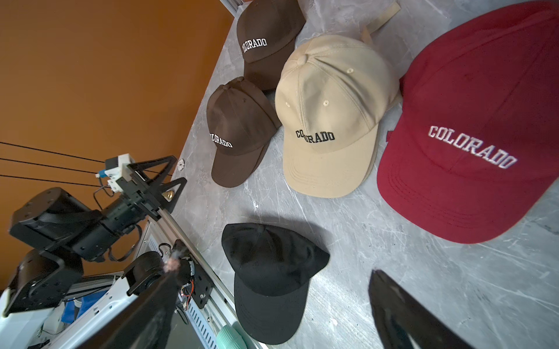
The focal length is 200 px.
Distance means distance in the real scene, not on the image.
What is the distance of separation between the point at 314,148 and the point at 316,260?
182 mm

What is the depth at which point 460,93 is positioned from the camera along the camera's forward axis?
0.204m

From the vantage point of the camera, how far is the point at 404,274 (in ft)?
0.941

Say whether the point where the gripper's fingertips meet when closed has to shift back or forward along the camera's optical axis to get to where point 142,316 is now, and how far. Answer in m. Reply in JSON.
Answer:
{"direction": "back", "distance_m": 0.024}

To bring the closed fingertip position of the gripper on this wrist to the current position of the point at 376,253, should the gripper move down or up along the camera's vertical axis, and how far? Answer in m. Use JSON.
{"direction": "down", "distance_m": 0.072}

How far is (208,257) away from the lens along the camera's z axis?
52.3cm

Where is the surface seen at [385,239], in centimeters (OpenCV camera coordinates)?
(17.7, 10.1, 30.8)

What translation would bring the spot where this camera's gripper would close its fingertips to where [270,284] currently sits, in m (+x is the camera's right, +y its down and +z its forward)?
(-0.006, 0.133, 0.244)

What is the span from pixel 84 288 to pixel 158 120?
0.557 metres

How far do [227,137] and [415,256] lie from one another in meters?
0.387

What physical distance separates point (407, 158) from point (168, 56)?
2.247 ft

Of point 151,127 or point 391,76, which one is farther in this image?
point 151,127

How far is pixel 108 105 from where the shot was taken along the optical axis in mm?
549

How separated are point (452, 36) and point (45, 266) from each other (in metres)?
0.637

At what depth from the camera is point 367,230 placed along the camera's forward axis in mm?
325

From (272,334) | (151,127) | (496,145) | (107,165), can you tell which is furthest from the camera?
(151,127)

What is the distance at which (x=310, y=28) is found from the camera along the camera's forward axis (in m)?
0.476

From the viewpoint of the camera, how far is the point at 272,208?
438mm

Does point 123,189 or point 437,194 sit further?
point 123,189

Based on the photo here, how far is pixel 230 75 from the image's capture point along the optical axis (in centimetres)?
61.8

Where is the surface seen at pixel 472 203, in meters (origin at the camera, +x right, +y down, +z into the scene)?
(0.237, 0.037, 0.233)

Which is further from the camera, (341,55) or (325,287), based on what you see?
(325,287)

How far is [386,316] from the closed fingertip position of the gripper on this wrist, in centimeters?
4.9

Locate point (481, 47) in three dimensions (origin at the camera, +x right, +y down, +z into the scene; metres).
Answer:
(0.211, -0.116, 0.198)

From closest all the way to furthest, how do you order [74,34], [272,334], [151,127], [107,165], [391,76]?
[391,76] → [272,334] → [107,165] → [74,34] → [151,127]

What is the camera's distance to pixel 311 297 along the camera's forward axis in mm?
355

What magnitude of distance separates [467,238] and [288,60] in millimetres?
338
